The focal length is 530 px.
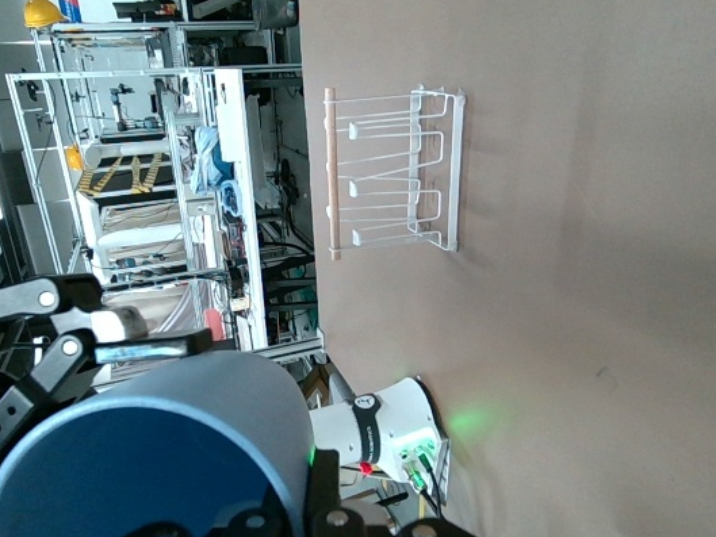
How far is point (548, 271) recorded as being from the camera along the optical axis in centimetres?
63.3

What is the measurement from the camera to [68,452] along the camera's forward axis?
0.482ft

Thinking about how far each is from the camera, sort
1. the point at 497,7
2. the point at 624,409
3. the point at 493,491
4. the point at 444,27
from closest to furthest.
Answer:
the point at 624,409 < the point at 497,7 < the point at 444,27 < the point at 493,491

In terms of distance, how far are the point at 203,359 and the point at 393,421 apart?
84.5cm

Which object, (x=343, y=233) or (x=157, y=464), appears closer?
(x=157, y=464)

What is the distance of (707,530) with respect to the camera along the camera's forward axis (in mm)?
482

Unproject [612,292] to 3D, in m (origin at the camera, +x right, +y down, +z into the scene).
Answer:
(0.264, 0.026, 0.548)

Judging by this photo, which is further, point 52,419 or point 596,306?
point 596,306

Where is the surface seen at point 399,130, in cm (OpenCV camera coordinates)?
(7.2, -23.8, 91.5)

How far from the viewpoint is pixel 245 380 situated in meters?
0.160

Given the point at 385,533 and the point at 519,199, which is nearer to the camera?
the point at 385,533

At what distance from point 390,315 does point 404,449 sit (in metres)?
0.285

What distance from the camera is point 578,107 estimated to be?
557mm

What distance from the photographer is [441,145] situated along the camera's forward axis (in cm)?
81.0

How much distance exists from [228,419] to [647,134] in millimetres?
492

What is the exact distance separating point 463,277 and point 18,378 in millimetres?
669

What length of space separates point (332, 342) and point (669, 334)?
1.149 m

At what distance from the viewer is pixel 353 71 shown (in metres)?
1.099

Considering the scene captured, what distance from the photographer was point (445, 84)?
784 millimetres

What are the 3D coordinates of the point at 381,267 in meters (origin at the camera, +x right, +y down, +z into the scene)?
(0.049, -0.002, 1.128)

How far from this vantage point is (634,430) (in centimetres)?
54.5

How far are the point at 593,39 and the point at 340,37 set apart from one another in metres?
0.716

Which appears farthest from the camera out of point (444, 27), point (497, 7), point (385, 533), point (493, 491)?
point (493, 491)
